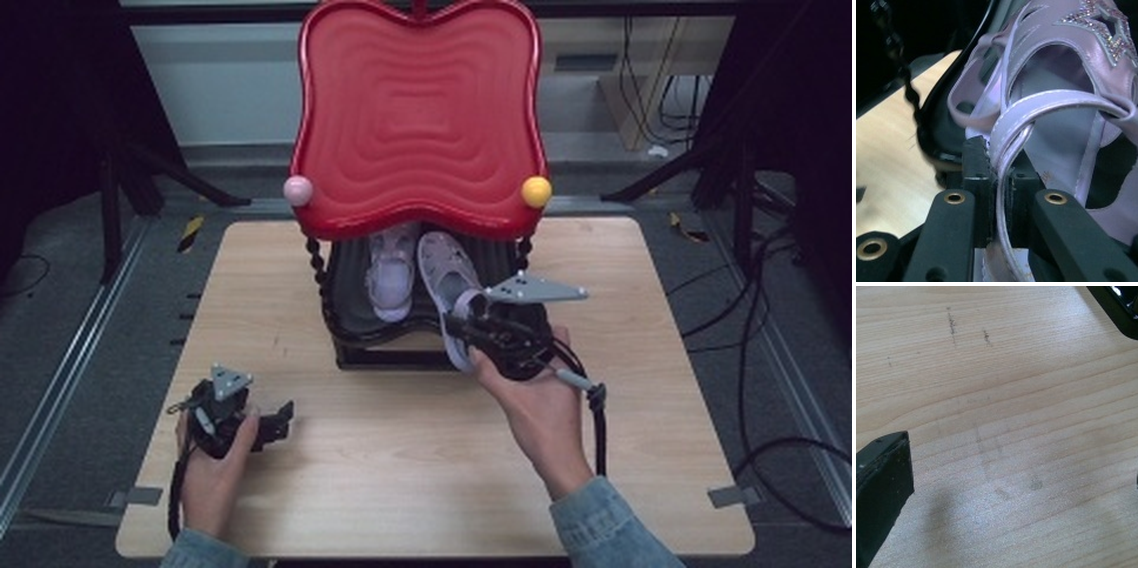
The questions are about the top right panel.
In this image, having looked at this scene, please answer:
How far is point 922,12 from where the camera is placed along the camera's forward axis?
1.60m

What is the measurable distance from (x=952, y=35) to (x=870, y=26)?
0.64m

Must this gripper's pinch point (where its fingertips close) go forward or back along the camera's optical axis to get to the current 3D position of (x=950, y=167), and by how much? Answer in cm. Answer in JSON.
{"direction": "forward", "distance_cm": 13.3}

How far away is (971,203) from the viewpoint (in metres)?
0.07

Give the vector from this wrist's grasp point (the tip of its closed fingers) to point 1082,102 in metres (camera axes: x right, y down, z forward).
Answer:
(0.034, -0.020, -0.019)

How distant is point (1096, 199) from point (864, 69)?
1.51 meters

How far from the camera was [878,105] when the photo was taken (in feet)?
1.68

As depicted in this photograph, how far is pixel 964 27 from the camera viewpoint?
1810mm

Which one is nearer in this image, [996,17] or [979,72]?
[979,72]

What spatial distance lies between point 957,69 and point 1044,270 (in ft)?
0.89

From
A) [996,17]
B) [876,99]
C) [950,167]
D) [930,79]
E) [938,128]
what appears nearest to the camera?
[950,167]

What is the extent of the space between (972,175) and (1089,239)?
1.49 inches

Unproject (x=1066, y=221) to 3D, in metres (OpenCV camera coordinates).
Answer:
(0.017, 0.020, 0.065)

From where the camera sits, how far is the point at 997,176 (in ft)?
0.30

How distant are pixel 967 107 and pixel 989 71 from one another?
0.04 meters

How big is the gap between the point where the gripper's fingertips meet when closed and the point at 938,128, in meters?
0.18

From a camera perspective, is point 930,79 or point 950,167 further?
point 930,79

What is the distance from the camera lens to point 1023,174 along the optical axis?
0.08m

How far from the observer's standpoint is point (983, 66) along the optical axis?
249 millimetres

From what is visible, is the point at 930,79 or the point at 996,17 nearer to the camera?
the point at 996,17

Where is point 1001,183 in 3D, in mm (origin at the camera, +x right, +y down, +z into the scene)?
(1, 15, 90)

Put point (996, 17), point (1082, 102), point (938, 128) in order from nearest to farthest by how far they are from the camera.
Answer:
1. point (1082, 102)
2. point (938, 128)
3. point (996, 17)

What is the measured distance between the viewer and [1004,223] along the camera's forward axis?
0.09 metres

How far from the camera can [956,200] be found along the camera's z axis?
7.4 cm

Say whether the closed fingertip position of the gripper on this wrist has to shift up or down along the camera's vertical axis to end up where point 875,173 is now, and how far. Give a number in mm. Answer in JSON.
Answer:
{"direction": "down", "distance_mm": 44}

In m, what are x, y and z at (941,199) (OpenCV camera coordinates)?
(-0.016, 0.017, 0.071)

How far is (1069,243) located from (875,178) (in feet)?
1.24
